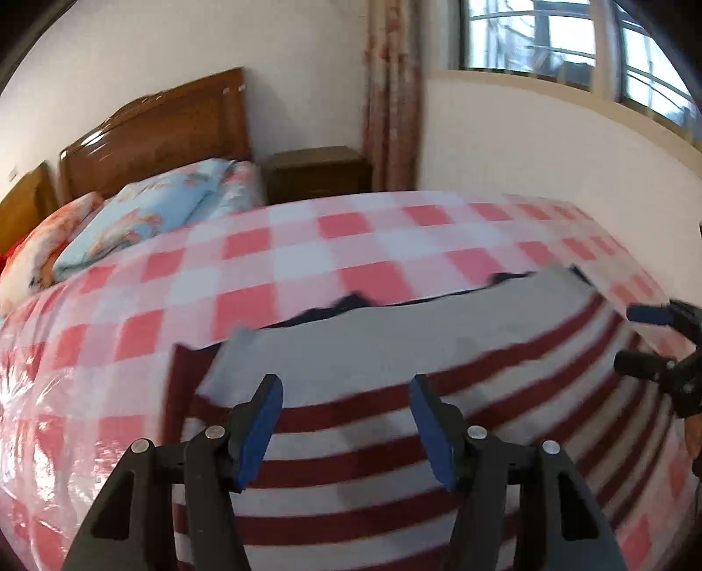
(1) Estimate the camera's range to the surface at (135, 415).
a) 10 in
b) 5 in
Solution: b) 5 in
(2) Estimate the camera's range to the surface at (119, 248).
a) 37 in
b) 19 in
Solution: b) 19 in
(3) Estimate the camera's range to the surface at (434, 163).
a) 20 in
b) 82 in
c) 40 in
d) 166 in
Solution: c) 40 in
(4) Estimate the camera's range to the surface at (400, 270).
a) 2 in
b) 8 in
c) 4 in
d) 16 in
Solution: b) 8 in
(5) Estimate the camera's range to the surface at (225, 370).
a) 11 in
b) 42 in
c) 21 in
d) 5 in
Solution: d) 5 in
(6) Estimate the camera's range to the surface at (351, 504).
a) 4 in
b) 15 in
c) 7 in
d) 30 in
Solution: a) 4 in
